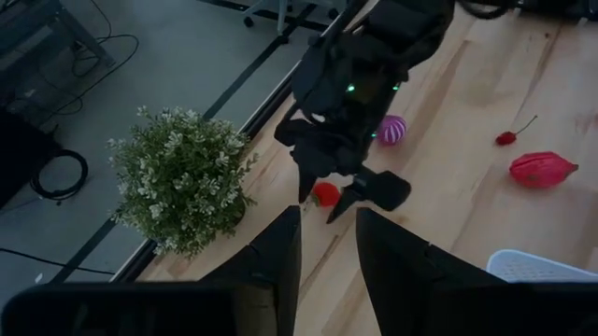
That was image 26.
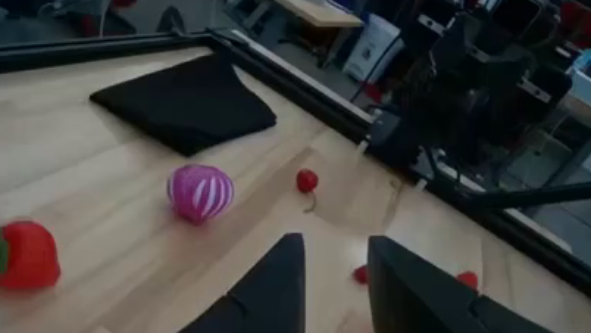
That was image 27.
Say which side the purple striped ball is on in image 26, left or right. right
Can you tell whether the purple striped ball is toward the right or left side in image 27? left
